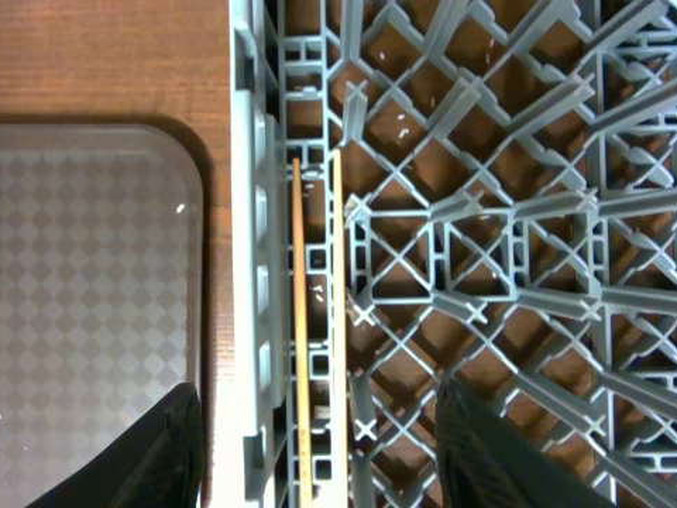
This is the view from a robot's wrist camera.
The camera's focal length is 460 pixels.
> depth from camera for point [285, 230]
The depth of point [285, 230] is 28.6 centimeters.
> Which one is closer to the lens, point [61, 288] or point [452, 212], in this image?
Between point [61, 288] and point [452, 212], the one that comes first in depth is point [452, 212].
> Guess how far point [618, 405] is from the lens.
Point [618, 405] sits 29.6 centimeters from the camera.
> Judging from the image, how far is point [61, 288] from point [285, 230]?
A string stretched from point [61, 288] to point [285, 230] would measure 16.2 centimeters.
> distance camera point [332, 186]
From the viewpoint of this photo, point [332, 186] is 29.4 centimeters away.
